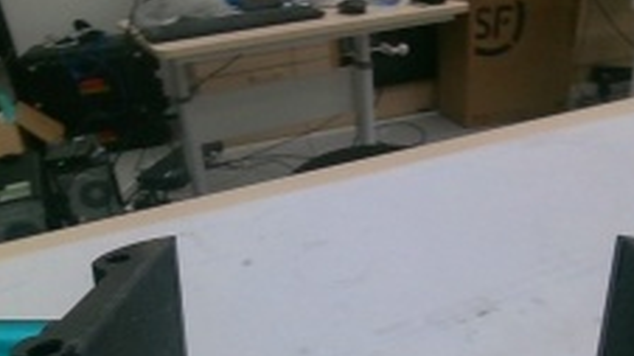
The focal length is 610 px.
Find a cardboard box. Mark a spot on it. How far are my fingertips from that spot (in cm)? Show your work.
Where the fingertips would meet: pixel (391, 309), depth ≈ 11.4 cm
Cardboard box: pixel (506, 46), depth ≈ 259.8 cm
Ahead = object depth − fingertip depth = 259.8 − 11.4 = 248.4 cm
Right of the fingertips ≈ 70.1 cm
Down from the fingertips ≈ -96.2 cm
Total distance = √(ahead² + right² + down²) = √(248.4² + 70.1² + (-96.2)²) = 275.4 cm
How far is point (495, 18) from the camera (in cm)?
251.8
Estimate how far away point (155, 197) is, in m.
2.20
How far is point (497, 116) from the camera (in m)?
2.74
